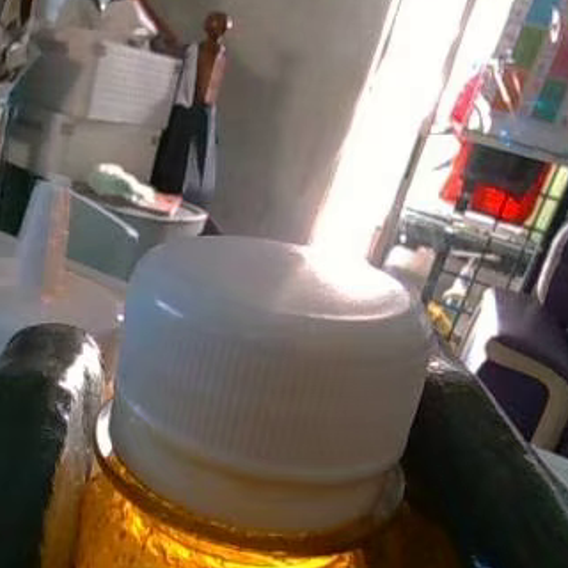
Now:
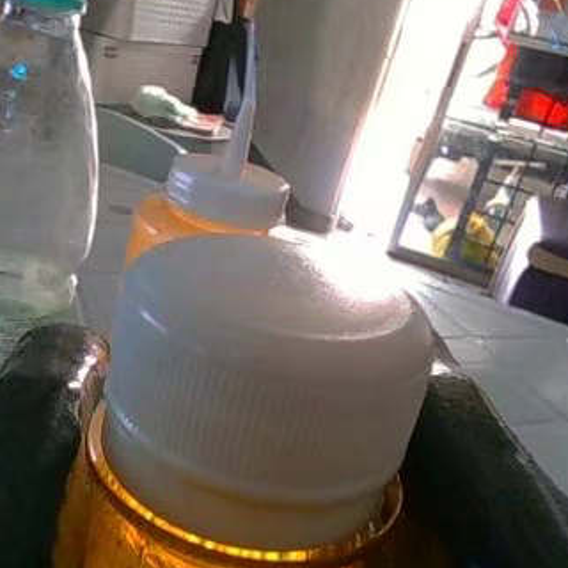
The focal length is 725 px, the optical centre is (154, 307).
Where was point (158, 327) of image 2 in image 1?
moved
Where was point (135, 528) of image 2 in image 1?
moved
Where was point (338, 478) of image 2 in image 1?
on the gripper
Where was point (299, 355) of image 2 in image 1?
moved
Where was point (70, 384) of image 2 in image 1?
on the gripper
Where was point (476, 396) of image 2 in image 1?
on the gripper
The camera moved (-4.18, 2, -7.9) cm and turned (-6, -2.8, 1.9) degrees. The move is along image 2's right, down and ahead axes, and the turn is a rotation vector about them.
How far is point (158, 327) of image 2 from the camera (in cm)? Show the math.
Match in image 1: it moved, so can't triangulate
Depth ≈ 6.1 cm
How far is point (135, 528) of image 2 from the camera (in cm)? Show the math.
Match in image 1: it moved, so can't triangulate
Depth ≈ 6.4 cm
